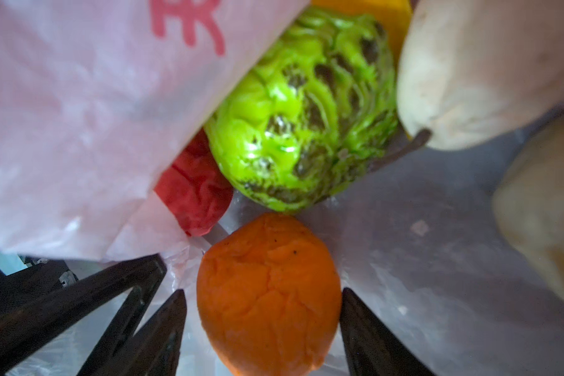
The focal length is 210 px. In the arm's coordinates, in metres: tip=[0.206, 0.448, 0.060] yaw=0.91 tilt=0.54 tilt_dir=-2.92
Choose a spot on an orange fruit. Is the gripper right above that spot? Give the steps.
Orange fruit: pixel (268, 282)
Spot straight below the gripper: (257, 303)
Gap right in the image ~ 0.010 m
Gap up in the image ~ 0.018 m
Image right, in the arm's axes = (cos(yaw), sin(yaw)) = (cos(0.91), sin(0.91)) = (0.614, 0.790)
Image up, in the arm's axes = (-sin(yaw), cos(yaw)) = (-0.790, 0.614)
Move = gap right * image right + gap up * image up = 0.010 * (0.614, 0.790) + 0.018 * (-0.790, 0.614) = (-0.008, 0.019) m
New position = tip + move = (0.206, 0.448) + (-0.008, 0.019) = (0.198, 0.467) m
Length of the move = sqrt((-0.008)**2 + 0.019**2) = 0.021 m
Lined up (within 0.02 m)? 0.021 >= 0.02, so no
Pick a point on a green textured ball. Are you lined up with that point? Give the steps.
Green textured ball: pixel (304, 122)
Spot straight below the gripper: (257, 303)
Gap right in the image ~ 0.024 m
Gap up in the image ~ 0.070 m
Image right, in the arm's axes = (cos(yaw), sin(yaw)) = (cos(0.91), sin(0.91)) = (0.614, 0.790)
Image up, in the arm's axes = (-sin(yaw), cos(yaw)) = (-0.790, 0.614)
Move = gap right * image right + gap up * image up = 0.024 * (0.614, 0.790) + 0.070 * (-0.790, 0.614) = (-0.041, 0.062) m
New position = tip + move = (0.206, 0.448) + (-0.041, 0.062) = (0.165, 0.510) m
Length of the move = sqrt((-0.041)**2 + 0.062**2) = 0.074 m
Lined up (within 0.02 m)? 0.074 >= 0.02, so no
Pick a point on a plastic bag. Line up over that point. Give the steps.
Plastic bag: pixel (95, 82)
Spot straight below the gripper: (257, 303)
Gap right in the image ~ -0.011 m
Gap up in the image ~ 0.076 m
Image right, in the arm's axes = (cos(yaw), sin(yaw)) = (cos(0.91), sin(0.91)) = (0.614, 0.790)
Image up, in the arm's axes = (-sin(yaw), cos(yaw)) = (-0.790, 0.614)
Move = gap right * image right + gap up * image up = -0.011 * (0.614, 0.790) + 0.076 * (-0.790, 0.614) = (-0.067, 0.038) m
New position = tip + move = (0.206, 0.448) + (-0.067, 0.038) = (0.139, 0.486) m
Length of the move = sqrt((-0.067)**2 + 0.038**2) = 0.077 m
Lined up before moving (within 0.02 m)? 0.077 >= 0.02, so no
